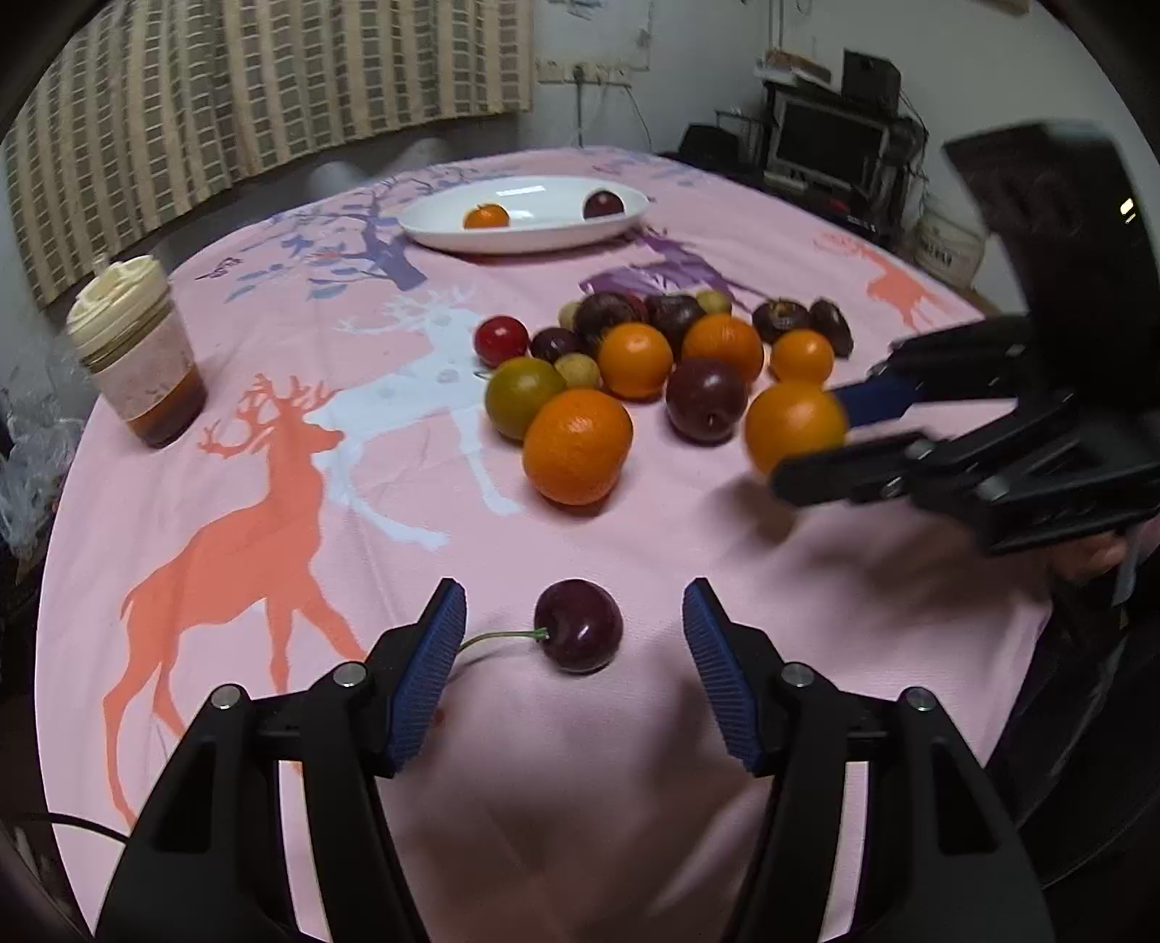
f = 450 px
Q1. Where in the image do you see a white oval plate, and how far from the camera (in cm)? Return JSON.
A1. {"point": [434, 231], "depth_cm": 31.8}

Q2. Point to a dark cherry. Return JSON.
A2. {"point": [580, 626]}

